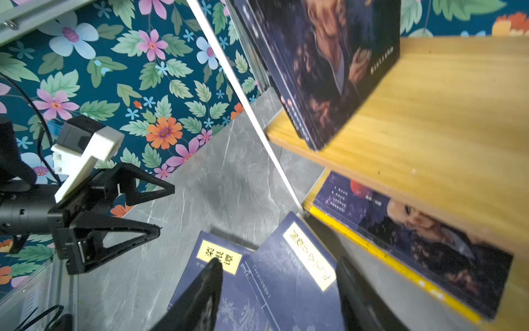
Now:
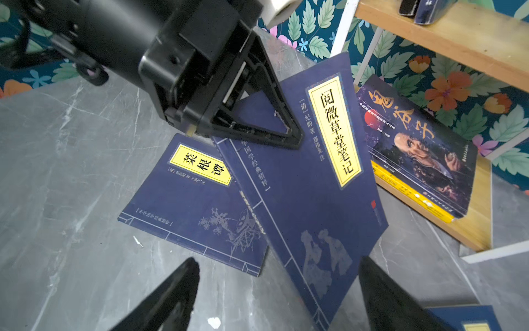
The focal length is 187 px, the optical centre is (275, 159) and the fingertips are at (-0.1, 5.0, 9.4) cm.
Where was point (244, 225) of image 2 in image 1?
[245, 315]
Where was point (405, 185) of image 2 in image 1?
[405, 269]
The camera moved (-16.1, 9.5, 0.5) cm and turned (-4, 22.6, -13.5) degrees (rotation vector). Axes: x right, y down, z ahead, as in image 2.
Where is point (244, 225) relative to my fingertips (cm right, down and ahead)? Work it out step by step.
Match in image 1: (245, 315)
Lens distortion: small
Corrected for the turn = (245, 315) rotated by (4, -22.6, 13.5) degrees = (122, 300)
Shift in x = 122 - 244 = -122 px
Pixels from centre = 122 - 275 = -153 px
Depth = (focal length * move right - pixels from centre * move ahead) / shift = (187 * (-16.1) - (-153) * 0.5) / (-122) = (-3010.7 - (-76.5)) / (-122) = -2934.2 / (-122) = 24.1 cm
Right of the camera ≈ -4.0 cm
Down from the camera ≈ 8.0 cm
Offset = (right, down, depth) - fingertips = (-4.0, 8.0, 24.1) - (-0.1, 5.0, 9.4) = (-3.9, 3.0, 14.7) cm
Between the fingers? no
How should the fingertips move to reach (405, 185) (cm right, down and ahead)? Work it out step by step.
Match in image 1: (405, 269)
Lens distortion: small
Corrected for the turn = (405, 269) rotated by (4, -22.6, 13.5) degrees = (292, 253)
Shift in x = 292 - 405 = -113 px
Pixels from centre = 292 - 275 = 17 px
Depth = (focal length * move right - pixels from centre * move ahead) / shift = (187 * (-16.1) - 17 * 0.5) / (-113) = (-3010.7 - 8.5) / (-113) = -3019.2 / (-113) = 26.7 cm
Right of the camera ≈ 18.5 cm
Down from the camera ≈ 3.4 cm
Offset = (right, down, depth) - fingertips = (18.5, 3.4, 26.7) - (-0.1, 5.0, 9.4) = (18.6, -1.6, 17.3) cm
Between the fingers? no
